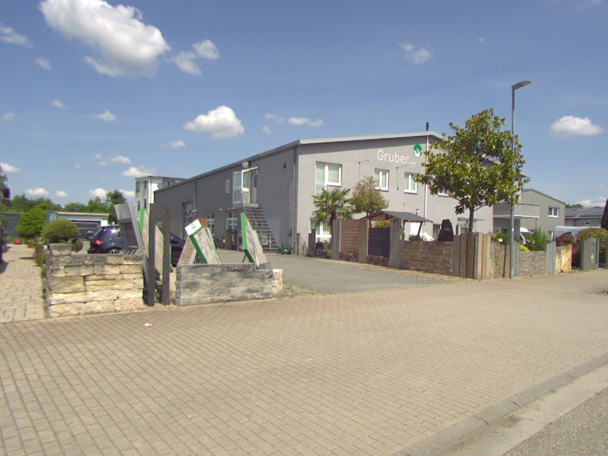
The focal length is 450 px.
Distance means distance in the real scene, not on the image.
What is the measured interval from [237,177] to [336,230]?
10162mm

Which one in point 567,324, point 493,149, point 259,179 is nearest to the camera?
point 567,324

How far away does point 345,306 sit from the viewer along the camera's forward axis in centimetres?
845

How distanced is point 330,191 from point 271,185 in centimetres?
593

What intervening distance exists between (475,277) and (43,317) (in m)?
12.7

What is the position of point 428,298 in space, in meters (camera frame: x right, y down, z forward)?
(2.75, 1.50, 10.04)

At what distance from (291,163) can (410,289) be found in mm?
15530

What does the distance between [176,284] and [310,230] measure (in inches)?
695

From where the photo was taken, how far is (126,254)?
714 centimetres

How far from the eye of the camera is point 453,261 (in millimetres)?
15685

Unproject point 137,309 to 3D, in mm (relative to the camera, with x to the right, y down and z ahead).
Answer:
(-2707, 1266, 7229)

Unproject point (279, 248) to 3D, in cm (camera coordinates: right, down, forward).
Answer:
(-141, 113, 2584)

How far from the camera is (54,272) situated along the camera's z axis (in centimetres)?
644

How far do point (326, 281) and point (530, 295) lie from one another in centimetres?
518

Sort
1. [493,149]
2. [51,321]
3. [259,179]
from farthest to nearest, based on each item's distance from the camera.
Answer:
1. [259,179]
2. [493,149]
3. [51,321]

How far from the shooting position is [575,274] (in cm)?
1769

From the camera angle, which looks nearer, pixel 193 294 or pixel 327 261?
pixel 193 294

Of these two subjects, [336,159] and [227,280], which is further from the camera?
[336,159]

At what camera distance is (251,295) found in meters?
8.74

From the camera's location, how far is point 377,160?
27825 mm

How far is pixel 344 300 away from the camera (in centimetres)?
918

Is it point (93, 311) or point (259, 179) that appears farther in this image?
point (259, 179)

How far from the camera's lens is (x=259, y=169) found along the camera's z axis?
29.4 metres
